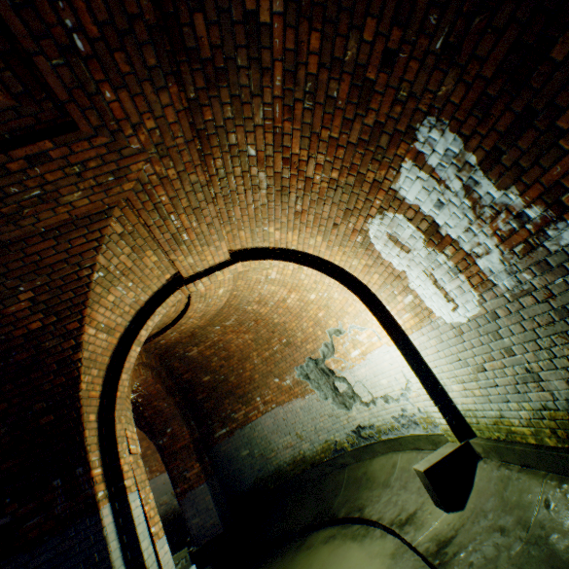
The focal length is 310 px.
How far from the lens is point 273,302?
7.19 metres

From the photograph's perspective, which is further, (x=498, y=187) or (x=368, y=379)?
(x=368, y=379)

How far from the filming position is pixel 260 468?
26.8 ft

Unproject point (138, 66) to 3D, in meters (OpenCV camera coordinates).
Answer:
(-1.03, -1.55, 2.23)

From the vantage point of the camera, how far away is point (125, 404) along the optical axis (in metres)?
4.92

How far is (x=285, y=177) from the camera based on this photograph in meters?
3.68

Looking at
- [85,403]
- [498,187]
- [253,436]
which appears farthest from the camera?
[253,436]

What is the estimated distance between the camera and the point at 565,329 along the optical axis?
237 centimetres

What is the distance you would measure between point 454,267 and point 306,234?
2199 mm

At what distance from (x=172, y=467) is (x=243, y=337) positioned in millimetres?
3515

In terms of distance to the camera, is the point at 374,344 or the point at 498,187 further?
the point at 374,344

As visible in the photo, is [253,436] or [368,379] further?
[253,436]

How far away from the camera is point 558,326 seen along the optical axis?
2.41m

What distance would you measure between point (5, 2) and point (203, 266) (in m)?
3.56

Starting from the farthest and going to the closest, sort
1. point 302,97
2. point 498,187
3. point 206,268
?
point 206,268 > point 302,97 > point 498,187

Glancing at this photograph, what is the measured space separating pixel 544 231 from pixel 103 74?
3293 mm

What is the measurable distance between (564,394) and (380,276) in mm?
2366

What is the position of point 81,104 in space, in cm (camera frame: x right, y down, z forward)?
(-146, -129, 227)

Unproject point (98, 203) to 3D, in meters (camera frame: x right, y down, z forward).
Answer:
(-1.80, -0.79, 3.07)

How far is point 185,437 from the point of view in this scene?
7.88m

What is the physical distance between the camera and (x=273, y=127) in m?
3.04

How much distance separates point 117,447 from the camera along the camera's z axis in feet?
13.7

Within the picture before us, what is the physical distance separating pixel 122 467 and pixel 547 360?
4.92 meters
